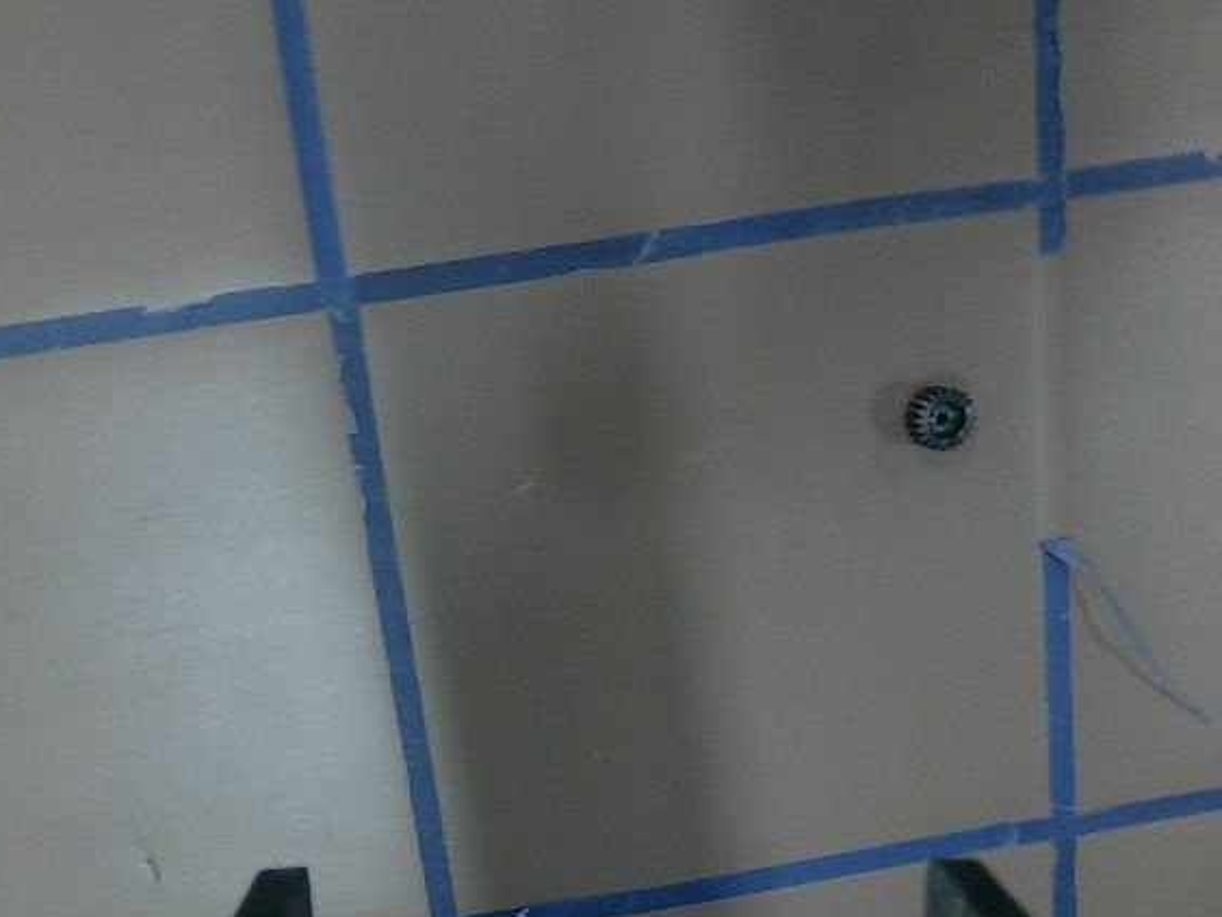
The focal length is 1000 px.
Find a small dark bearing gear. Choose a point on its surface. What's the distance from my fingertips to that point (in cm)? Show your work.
Where the fingertips would meet: pixel (612, 884), depth ≈ 16.0 cm
Small dark bearing gear: pixel (941, 417), depth ≈ 35.0 cm
Ahead = object depth − fingertip depth = 35.0 − 16.0 = 19.0 cm
Right of the fingertips ≈ 12.9 cm
Down from the fingertips ≈ -9.5 cm
Straight-line distance = √(ahead² + right² + down²) = √(19.0² + 12.9² + (-9.5)²) = 24.9 cm
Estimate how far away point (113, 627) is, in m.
0.354
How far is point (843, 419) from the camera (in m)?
0.353
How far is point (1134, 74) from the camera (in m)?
0.334
